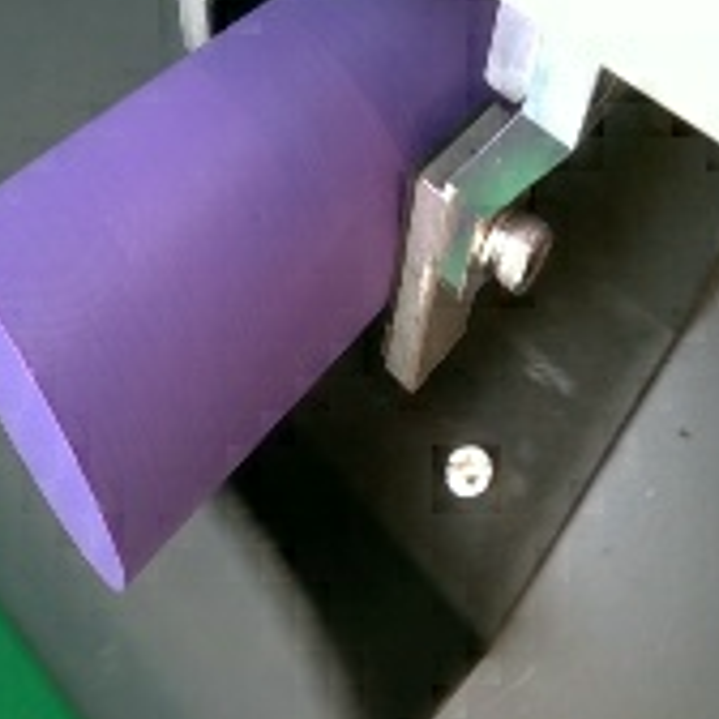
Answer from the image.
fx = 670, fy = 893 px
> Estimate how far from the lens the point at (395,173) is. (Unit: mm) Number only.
128
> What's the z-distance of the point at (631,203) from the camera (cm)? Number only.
15.8
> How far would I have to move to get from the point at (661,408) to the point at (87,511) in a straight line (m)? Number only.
0.127
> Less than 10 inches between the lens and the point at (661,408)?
Yes
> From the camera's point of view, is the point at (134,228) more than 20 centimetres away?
No
